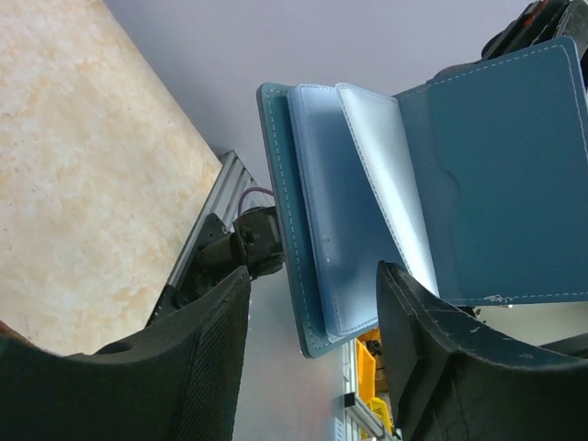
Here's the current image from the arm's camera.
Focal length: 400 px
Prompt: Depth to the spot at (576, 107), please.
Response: 14.3 centimeters

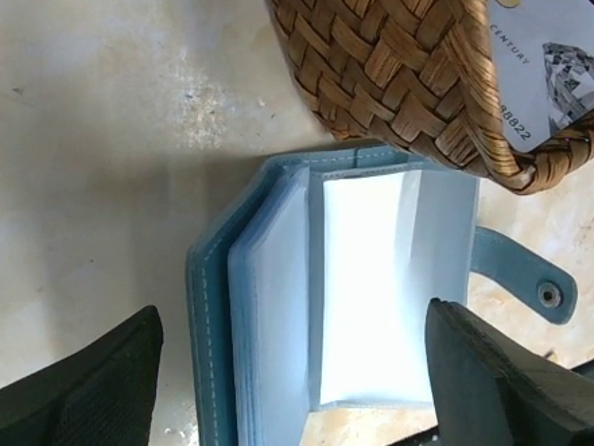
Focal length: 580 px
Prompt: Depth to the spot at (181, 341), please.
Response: 19.0 centimeters

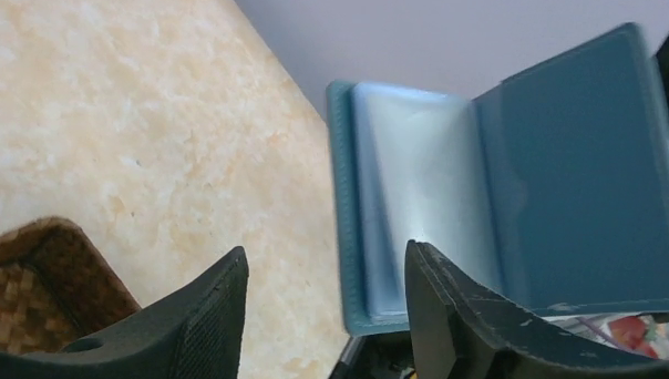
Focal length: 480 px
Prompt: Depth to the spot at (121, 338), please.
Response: 7.7 centimeters

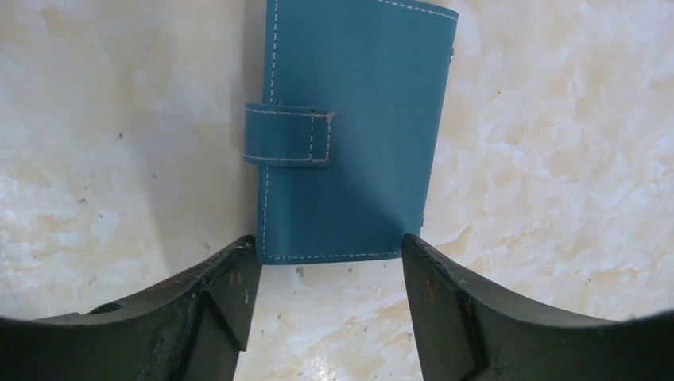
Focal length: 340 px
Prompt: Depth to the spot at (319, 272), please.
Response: 16.8 centimeters

